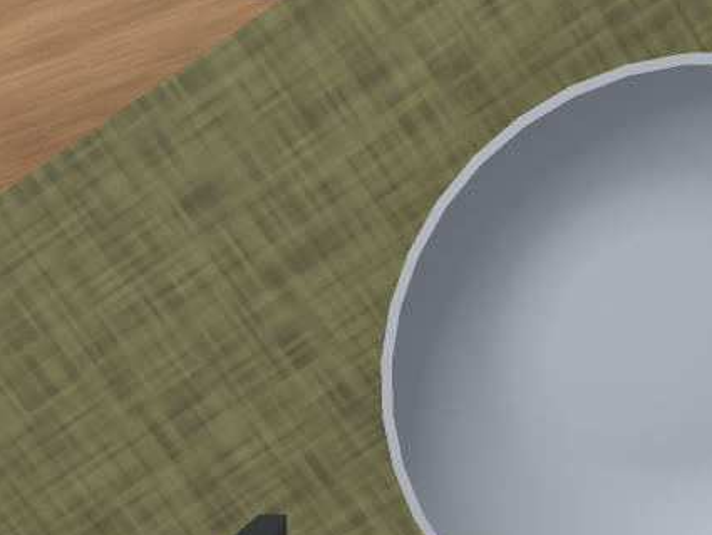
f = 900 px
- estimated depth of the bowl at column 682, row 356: 283mm
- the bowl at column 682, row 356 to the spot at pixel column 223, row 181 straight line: 158mm
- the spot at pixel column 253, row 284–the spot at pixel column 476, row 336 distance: 74mm
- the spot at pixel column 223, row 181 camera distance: 289mm
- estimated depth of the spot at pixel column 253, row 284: 293mm
